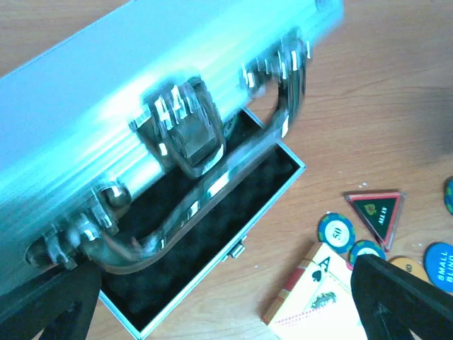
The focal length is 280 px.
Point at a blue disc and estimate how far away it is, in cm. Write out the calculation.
Position in the image: (335, 230)
Endpoints: (321, 221), (353, 243)
Apparent size = √((353 − 321)² + (243 − 221)²) = 39 px
True size ≈ 4.0 cm
Distance from the camera = focal length × true size / apparent size = 280 × 4.0 / 39 = 28.7 cm
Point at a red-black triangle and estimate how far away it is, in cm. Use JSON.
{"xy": [378, 209], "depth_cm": 29.4}
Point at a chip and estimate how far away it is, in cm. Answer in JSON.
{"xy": [364, 247], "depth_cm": 28.2}
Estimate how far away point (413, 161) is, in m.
0.32
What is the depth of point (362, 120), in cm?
32.3
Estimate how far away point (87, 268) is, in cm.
8.7
